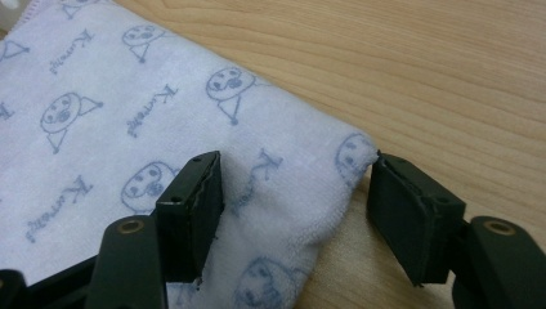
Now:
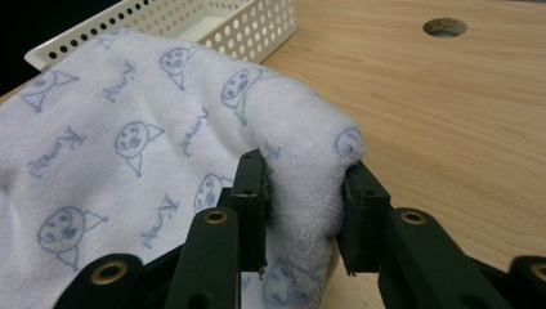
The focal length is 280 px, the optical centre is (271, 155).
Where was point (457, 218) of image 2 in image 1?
[455, 89]
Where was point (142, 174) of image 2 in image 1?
moved
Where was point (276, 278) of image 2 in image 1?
moved
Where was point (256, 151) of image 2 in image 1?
moved
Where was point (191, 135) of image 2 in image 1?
moved
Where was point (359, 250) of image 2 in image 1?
on the gripper
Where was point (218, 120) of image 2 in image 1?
moved
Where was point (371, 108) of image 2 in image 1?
out of view
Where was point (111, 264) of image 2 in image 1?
on the gripper
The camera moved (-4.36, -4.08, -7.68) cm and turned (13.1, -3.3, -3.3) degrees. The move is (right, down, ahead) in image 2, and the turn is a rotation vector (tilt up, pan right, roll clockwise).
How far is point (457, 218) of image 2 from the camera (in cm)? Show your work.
Match in image 1: (455, 89)
Lens distortion: small
Without the rotation = (455, 89) rotated by (-13.1, 3.3, 3.3) degrees = (476, 164)
Shift in y = 164 - 218 = -54 px
Pixels from centre = 164 - 155 = 9 px
Depth = (focal length × move down - pixels from centre × move ahead) / shift = (280 × (-4.08) - 9 × (-7.68)) / (-54) = (-1142.4 - (-69.12)) / (-54) = -1073.28 / (-54) = 19.9 cm
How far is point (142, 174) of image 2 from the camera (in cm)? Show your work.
Match in image 1: it moved, so can't triangulate
Depth by eye ≈ 12.3 cm
